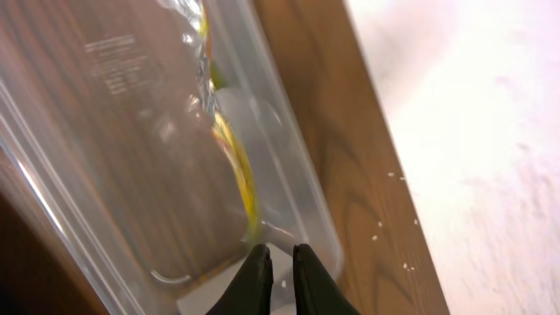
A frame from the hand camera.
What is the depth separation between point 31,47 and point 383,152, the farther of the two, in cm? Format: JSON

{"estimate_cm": 18.8}

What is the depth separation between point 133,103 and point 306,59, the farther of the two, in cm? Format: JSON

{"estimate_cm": 9.0}

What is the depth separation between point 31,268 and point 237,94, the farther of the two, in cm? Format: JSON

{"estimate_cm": 8.0}

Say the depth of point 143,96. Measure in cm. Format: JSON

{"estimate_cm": 22.8}

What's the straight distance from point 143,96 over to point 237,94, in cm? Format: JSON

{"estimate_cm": 8.3}

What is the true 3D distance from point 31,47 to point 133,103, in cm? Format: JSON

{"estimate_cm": 7.0}

